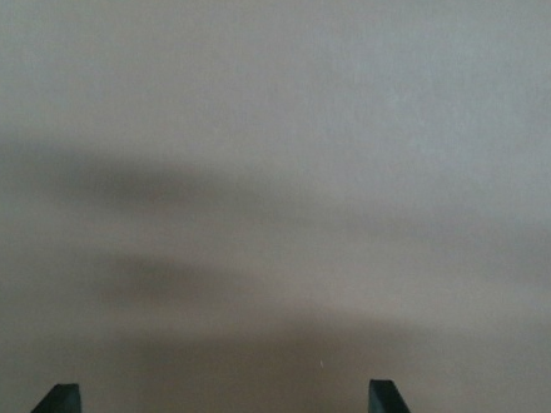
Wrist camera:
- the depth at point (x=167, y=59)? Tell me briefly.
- The distance from the camera to point (x=167, y=59) is 0.319 m.
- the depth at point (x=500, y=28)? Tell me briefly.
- The distance from the camera to point (x=500, y=28) is 0.326 m.
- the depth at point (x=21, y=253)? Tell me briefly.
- The distance from the camera to point (x=21, y=253) is 0.335 m.
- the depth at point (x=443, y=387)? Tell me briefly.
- The distance from the camera to point (x=443, y=387) is 0.364 m.
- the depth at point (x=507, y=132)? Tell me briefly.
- The distance from the camera to point (x=507, y=132) is 0.337 m.
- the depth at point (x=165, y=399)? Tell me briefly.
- The distance from the camera to point (x=165, y=399) is 0.357 m.
